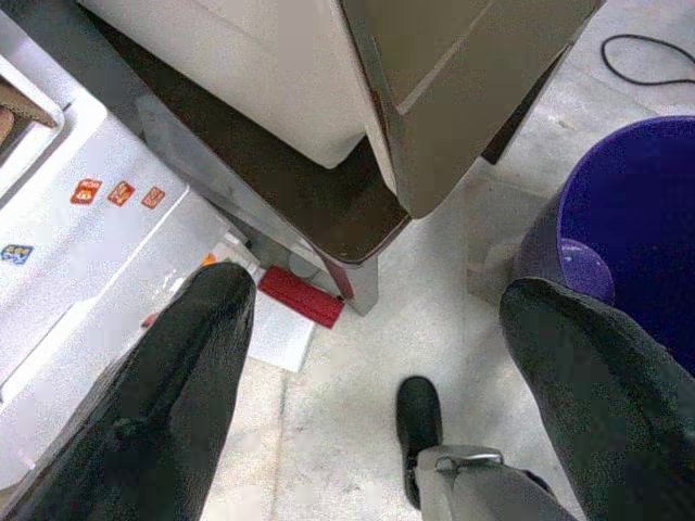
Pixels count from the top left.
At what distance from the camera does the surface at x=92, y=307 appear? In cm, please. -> 42.3 centimeters
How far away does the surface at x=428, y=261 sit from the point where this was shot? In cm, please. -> 71.4 centimeters
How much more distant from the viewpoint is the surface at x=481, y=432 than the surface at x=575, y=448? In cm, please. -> 57.6 centimeters
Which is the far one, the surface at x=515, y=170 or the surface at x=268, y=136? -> the surface at x=515, y=170
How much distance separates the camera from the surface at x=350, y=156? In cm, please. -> 31.8 centimeters
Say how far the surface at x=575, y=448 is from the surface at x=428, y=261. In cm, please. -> 64.3 centimeters
